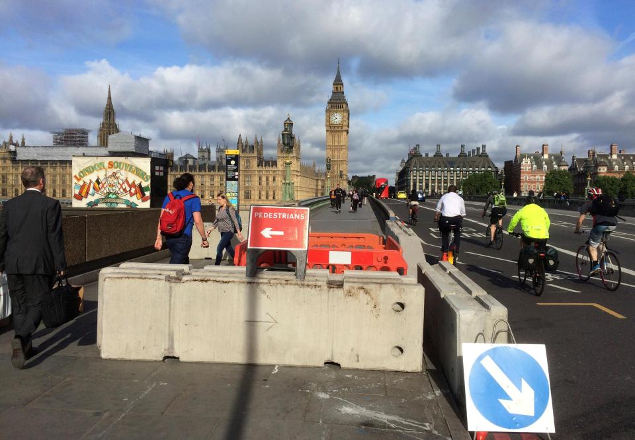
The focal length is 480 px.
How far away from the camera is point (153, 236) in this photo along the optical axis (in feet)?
39.8

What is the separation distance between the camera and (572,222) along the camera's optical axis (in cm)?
2731

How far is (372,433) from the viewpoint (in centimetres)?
349

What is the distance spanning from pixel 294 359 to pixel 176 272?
4.98ft

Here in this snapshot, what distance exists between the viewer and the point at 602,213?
9.22 m

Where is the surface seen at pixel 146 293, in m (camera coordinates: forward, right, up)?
(4.85, -1.72, -0.74)

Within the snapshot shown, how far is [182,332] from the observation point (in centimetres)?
483

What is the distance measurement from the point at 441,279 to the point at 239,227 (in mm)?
5483

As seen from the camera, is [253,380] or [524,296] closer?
[253,380]

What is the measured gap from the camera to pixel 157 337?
16.0 feet

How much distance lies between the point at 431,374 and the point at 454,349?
0.60 meters

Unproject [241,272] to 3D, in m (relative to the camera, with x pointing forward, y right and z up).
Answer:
(5.03, -0.80, -0.55)

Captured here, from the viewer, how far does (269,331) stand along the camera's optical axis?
4.78m

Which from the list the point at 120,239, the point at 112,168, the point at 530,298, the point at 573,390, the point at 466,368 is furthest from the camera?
the point at 112,168

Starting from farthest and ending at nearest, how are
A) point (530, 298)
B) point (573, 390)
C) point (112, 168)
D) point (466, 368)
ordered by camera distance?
1. point (112, 168)
2. point (530, 298)
3. point (573, 390)
4. point (466, 368)

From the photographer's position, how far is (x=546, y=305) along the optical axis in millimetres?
7742

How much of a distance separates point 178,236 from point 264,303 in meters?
2.60

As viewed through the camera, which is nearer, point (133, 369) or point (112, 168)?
point (133, 369)

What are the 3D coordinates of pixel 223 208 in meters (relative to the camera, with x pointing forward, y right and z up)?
(9.92, -1.93, 0.24)

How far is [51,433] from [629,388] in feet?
15.9

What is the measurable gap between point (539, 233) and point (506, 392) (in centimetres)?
579

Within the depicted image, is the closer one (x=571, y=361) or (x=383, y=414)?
(x=383, y=414)

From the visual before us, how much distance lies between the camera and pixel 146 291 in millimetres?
4852
